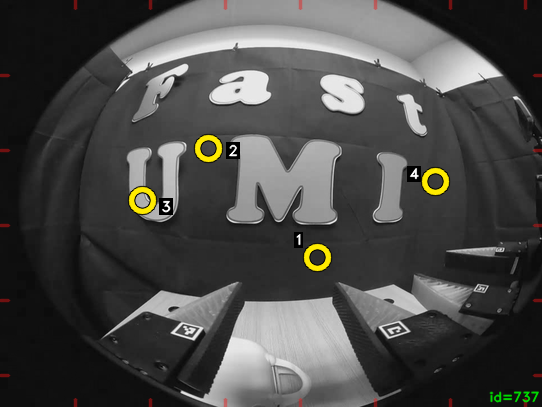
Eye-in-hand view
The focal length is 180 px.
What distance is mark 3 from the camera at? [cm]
56.5

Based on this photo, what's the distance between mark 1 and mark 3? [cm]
70.8

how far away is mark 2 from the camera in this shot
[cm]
56.0

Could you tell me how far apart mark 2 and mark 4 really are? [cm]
102.7

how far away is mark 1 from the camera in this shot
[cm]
62.3

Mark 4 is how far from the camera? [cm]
61.7

